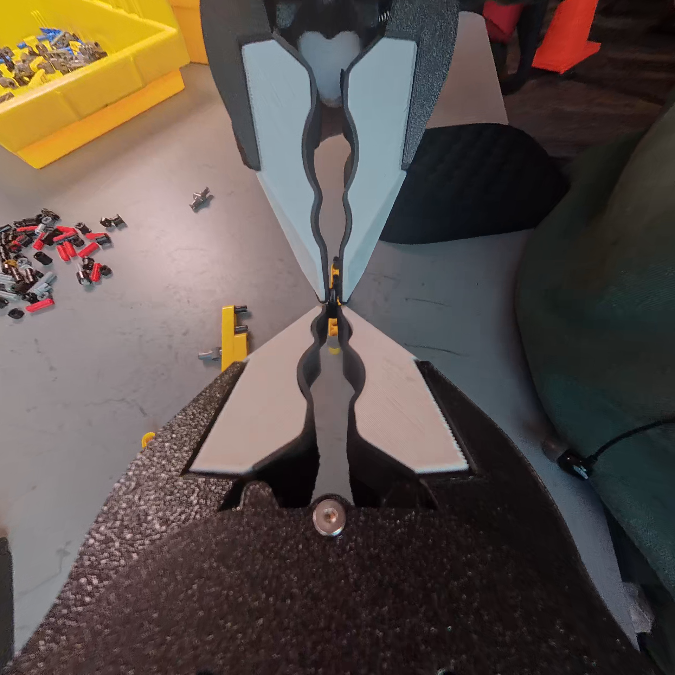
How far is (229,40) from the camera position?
10.4 centimetres

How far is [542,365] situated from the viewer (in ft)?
0.54

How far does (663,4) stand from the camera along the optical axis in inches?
80.95

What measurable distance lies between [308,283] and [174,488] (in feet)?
0.57

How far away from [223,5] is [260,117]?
0.03 meters

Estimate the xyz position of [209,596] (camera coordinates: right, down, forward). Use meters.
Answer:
(-0.019, 0.039, 0.043)

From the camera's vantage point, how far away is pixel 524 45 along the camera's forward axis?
86.9 centimetres

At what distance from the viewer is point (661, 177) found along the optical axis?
12.5cm

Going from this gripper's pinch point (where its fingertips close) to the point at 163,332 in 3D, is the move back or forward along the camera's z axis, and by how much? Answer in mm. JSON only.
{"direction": "forward", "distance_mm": 46}

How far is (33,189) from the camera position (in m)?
0.26

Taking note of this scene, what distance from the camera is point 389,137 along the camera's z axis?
0.11m

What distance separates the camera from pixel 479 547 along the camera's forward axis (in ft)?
0.16

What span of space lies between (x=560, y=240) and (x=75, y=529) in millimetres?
331

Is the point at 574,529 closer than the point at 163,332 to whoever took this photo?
Yes

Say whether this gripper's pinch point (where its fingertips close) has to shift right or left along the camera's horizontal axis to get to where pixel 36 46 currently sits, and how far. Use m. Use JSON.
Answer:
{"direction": "left", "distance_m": 0.375}

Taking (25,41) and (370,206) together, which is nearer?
(370,206)

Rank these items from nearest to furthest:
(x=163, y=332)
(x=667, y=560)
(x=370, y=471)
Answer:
(x=370, y=471) < (x=667, y=560) < (x=163, y=332)

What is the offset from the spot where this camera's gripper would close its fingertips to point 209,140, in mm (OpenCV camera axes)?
(-134, -191, 143)

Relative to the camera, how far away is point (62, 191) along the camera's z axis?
0.26 meters

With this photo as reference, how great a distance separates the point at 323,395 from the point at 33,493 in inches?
6.57

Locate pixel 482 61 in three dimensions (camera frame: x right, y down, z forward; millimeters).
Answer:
(184, -351, 360)

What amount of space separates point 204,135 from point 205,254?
0.17 metres

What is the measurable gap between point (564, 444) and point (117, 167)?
425 mm

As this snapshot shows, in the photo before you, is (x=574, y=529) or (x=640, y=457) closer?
(x=640, y=457)

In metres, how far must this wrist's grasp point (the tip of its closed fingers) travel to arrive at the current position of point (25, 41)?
0.61

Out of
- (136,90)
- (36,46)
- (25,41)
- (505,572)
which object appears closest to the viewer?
(505,572)

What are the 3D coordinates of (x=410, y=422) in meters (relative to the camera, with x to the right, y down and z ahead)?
(0.019, 0.023, 0.075)
